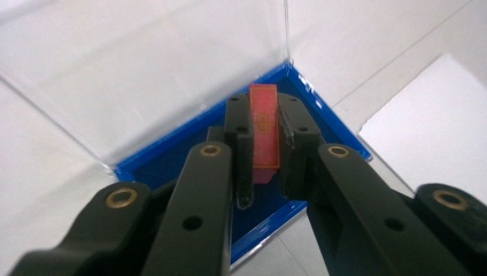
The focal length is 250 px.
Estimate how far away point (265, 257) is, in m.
0.145
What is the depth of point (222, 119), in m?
0.159
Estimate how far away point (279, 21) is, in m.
0.202
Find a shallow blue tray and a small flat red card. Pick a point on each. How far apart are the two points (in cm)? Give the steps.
Shallow blue tray: pixel (172, 165), depth ≈ 14.8 cm
Small flat red card: pixel (264, 124), depth ≈ 10.7 cm
Gap in the image plane ≈ 5.5 cm
Depth gap = 14.8 − 10.7 = 4.1 cm
Straight-line distance = √(gap in the image plane² + depth gap²) = √(5.5² + 4.1²) = 6.9 cm
